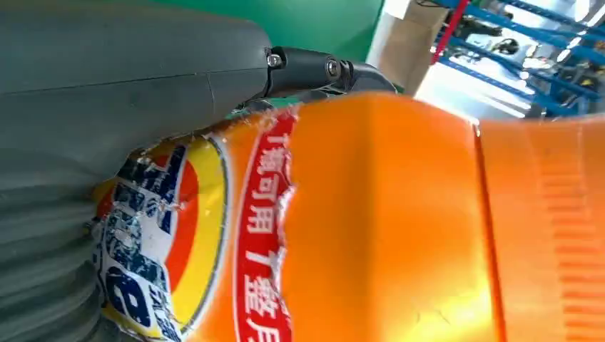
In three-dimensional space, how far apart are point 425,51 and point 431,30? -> 6 cm
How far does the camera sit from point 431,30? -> 93 cm
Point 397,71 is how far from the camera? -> 107 cm
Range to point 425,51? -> 97 cm
